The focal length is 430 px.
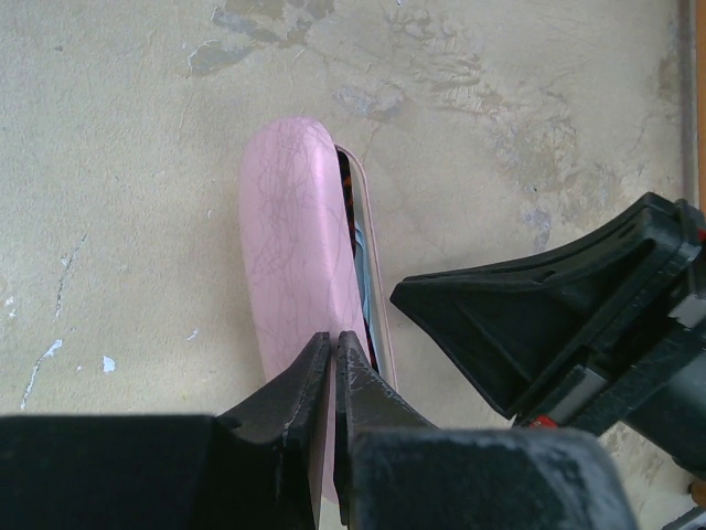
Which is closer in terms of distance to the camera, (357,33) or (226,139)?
(226,139)

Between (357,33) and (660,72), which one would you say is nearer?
(357,33)

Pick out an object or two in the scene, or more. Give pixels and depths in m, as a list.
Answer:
- raised pink lid (292, 232): 0.155 m

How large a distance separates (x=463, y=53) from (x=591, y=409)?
229mm

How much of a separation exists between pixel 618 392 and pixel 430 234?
0.474ft

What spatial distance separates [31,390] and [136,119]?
0.125m

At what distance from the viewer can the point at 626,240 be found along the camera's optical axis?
0.469 ft

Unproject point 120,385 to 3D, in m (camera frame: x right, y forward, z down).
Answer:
(-0.107, 0.192, 0.053)

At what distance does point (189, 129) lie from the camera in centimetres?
20.4

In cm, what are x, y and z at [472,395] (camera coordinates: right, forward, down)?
(7.6, 28.5, 8.4)

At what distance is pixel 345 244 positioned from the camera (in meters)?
0.153

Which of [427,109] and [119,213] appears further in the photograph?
[427,109]

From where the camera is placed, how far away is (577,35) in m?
0.330

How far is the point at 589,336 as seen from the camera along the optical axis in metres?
0.156

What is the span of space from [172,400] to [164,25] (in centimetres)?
17.6

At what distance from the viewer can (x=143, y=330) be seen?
196 millimetres

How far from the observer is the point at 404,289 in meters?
0.215

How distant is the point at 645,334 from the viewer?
14.5cm
